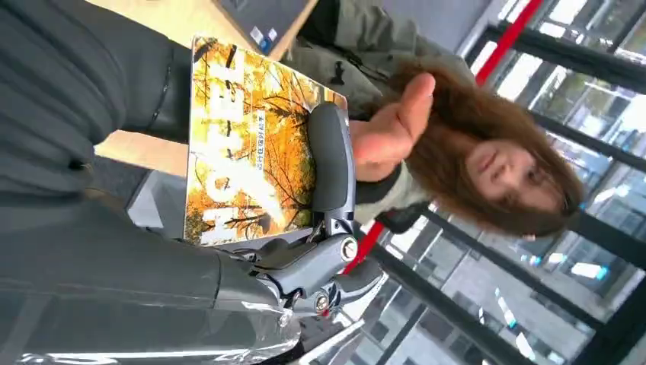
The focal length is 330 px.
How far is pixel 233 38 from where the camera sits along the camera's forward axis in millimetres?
543

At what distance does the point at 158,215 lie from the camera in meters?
1.571

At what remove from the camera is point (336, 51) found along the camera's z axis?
0.898m

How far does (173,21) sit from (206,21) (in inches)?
2.04

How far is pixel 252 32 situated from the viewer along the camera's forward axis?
549mm

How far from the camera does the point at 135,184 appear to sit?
1.421 metres

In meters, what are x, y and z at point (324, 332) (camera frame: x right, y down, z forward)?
(0.004, 0.497, 1.102)

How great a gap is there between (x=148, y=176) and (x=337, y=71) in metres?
1.033

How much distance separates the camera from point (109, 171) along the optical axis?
1305 mm

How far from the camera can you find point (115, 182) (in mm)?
1346

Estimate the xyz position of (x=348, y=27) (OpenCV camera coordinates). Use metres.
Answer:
(0.066, -0.418, 0.870)

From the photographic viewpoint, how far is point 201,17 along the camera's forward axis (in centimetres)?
48.3

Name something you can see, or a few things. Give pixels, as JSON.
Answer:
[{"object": "card", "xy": [244, 148]}]

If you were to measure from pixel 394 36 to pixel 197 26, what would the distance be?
0.554 metres
